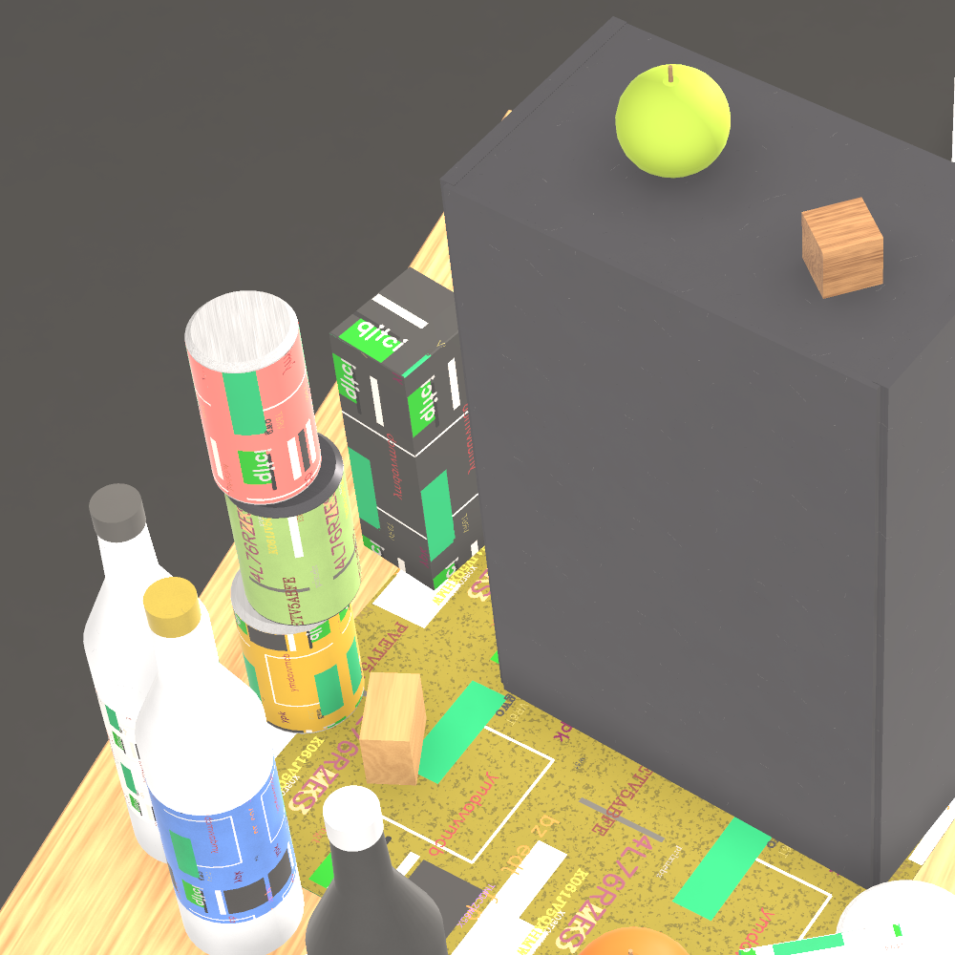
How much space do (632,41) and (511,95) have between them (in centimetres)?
200.9

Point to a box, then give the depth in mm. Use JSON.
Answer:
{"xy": [410, 428], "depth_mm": 2064}

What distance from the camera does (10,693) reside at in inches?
130.29

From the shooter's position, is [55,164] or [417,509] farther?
[55,164]

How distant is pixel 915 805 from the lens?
6.493ft

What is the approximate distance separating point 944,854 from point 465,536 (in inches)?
15.43

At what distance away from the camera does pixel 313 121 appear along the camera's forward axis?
3856mm

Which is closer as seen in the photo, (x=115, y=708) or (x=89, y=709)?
(x=115, y=708)

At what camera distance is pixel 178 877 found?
6.408 ft

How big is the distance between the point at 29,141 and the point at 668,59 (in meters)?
2.130

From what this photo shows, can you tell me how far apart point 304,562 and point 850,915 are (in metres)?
0.390

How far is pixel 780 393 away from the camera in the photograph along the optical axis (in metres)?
1.719

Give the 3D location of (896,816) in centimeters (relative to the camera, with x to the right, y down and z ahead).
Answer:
(25.1, 20.3, 195.8)

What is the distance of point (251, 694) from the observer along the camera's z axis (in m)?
1.883

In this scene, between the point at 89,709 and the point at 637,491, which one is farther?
the point at 89,709

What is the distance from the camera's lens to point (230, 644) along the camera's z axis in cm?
216.8

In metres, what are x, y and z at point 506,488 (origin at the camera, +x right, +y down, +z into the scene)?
(0.017, 0.007, 1.957)

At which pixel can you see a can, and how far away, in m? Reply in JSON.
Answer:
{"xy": [300, 548], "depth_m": 1.970}

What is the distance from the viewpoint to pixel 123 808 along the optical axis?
2.084 meters
